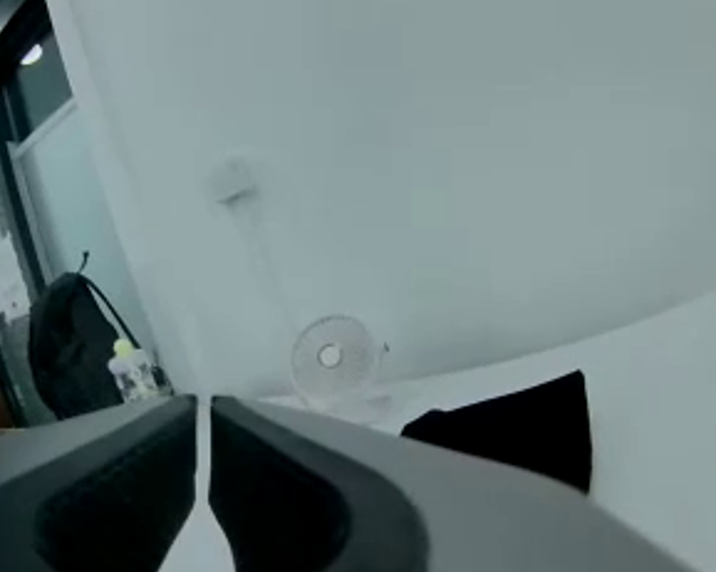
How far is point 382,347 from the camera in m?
0.63

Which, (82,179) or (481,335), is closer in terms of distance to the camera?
(481,335)

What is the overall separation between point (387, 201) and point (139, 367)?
60.5 centimetres

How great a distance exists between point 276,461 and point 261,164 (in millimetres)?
773

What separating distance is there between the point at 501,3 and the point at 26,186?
203.5 centimetres

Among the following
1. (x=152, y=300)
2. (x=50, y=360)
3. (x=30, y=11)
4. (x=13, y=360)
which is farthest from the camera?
(x=13, y=360)

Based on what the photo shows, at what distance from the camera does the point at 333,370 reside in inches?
24.33

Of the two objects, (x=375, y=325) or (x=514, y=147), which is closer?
(x=514, y=147)

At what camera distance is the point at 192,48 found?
717mm

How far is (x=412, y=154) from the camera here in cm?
72.3

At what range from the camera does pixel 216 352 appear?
0.90 m

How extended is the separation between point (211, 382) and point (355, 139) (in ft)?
2.27

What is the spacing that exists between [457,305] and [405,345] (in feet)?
0.43

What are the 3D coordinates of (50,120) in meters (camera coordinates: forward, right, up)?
(1.195, -1.361, 0.754)

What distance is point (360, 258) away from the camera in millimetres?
790

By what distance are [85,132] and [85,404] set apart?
760mm

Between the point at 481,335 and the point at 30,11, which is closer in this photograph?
the point at 481,335

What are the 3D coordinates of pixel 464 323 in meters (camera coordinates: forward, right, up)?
(0.785, 0.209, -0.074)

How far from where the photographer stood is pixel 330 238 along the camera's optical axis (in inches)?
31.04

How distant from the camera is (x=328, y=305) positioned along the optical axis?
82.4 centimetres

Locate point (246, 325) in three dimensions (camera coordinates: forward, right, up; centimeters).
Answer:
(87.0, -25.7, -9.9)

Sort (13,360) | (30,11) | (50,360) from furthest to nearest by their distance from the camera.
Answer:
(13,360), (30,11), (50,360)

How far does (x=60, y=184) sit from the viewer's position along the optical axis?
1.26 meters
